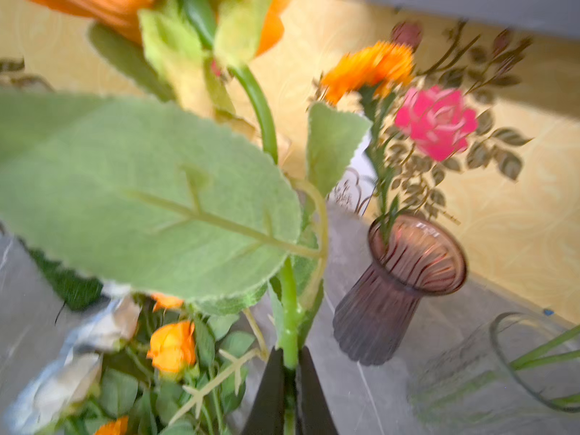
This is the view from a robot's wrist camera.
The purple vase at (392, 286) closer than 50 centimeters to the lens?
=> yes
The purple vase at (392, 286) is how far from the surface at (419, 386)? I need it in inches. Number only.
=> 7
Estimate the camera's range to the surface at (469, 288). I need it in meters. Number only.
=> 0.48
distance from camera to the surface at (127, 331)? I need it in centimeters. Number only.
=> 31
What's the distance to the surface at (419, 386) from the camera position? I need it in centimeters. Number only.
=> 32
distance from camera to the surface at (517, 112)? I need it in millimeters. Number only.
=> 353
